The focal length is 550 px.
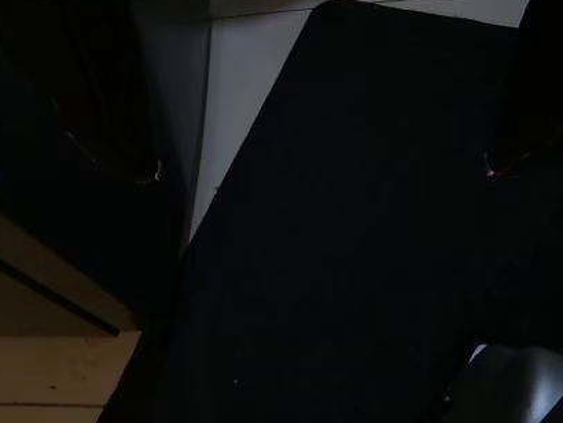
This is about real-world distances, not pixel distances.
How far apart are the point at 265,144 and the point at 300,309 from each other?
0.834 feet

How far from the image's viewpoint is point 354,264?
69.1 cm

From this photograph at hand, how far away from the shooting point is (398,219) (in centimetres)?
71.1

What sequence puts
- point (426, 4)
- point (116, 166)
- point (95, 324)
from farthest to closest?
point (426, 4) > point (95, 324) > point (116, 166)

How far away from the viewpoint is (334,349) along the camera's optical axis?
0.647 meters

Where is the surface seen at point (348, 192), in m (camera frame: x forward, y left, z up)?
(0.740, -0.090, 0.025)

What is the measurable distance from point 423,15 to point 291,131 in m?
0.286

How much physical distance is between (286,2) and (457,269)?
0.529m

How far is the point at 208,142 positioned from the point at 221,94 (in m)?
0.087

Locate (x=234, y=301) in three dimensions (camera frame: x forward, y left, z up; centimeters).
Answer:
(69.0, 6.1, -11.5)

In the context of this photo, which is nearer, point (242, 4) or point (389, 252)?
point (389, 252)

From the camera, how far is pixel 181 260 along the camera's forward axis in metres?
0.723

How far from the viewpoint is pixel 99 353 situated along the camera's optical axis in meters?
0.689

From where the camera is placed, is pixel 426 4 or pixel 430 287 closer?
pixel 430 287

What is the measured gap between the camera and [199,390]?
25.49 inches

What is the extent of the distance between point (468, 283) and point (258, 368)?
0.276 metres

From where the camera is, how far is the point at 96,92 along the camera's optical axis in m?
0.084

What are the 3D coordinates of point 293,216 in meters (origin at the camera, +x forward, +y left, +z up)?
(0.734, -0.015, -0.007)

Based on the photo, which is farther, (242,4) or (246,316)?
(242,4)

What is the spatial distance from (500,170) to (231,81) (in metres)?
0.780

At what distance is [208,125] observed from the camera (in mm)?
829

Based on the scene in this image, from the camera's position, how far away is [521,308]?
640 millimetres

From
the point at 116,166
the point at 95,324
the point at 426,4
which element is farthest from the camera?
the point at 426,4
